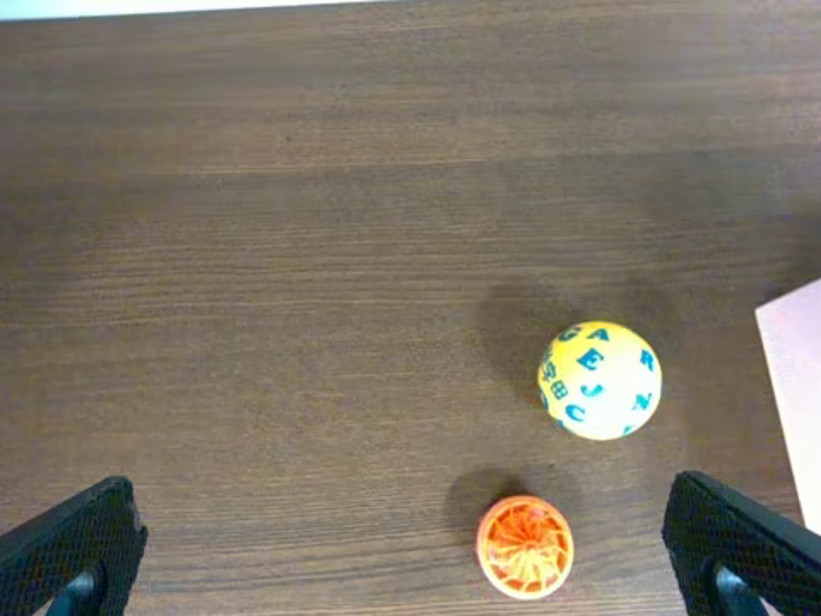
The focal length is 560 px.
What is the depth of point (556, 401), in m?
0.303
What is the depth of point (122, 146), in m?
0.403
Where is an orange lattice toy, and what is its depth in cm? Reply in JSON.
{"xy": [522, 539], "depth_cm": 29.8}
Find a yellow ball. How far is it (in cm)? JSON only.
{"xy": [599, 375], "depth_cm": 28.9}
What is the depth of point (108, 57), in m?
0.426
